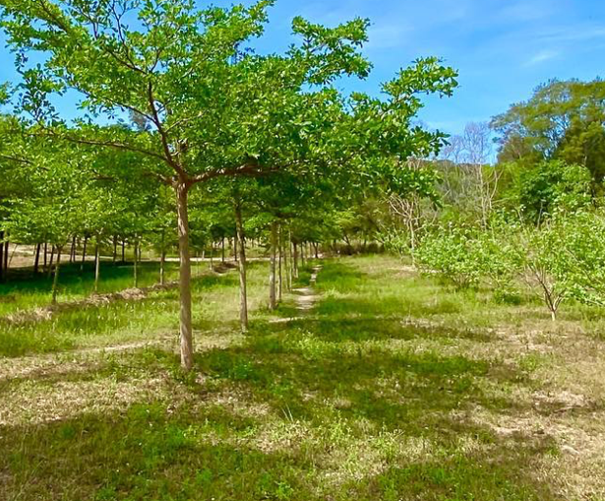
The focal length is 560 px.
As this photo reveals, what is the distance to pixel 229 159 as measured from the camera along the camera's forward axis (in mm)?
10786

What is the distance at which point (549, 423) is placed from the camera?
34.9ft

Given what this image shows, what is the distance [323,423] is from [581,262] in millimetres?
11234

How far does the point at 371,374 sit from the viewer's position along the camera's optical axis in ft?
44.2

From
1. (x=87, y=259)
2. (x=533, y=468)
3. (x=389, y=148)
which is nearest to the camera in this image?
(x=533, y=468)

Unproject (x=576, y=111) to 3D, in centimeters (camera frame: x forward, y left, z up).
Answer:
(8145, -3671, 2010)

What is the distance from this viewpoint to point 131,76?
9.39 metres

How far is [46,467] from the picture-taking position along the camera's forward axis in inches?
299

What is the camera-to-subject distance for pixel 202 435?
30.0ft

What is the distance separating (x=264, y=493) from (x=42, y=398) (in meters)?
5.48

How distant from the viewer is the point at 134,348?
1524cm

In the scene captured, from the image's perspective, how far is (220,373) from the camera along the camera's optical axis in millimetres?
12807

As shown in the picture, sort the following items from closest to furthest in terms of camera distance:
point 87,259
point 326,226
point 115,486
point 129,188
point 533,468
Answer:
point 115,486
point 533,468
point 129,188
point 326,226
point 87,259

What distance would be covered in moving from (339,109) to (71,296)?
22.2 meters

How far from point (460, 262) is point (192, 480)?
2161cm

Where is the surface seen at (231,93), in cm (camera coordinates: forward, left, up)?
(970, 133, 289)

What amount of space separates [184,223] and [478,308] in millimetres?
16925

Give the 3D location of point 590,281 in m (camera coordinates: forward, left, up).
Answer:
(14.08, -6.24, -0.46)

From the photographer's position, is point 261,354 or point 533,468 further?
point 261,354

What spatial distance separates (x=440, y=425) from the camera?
33.6 feet

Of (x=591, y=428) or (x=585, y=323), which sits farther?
(x=585, y=323)

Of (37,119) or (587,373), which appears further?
(587,373)

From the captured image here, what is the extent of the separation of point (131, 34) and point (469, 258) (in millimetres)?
20152
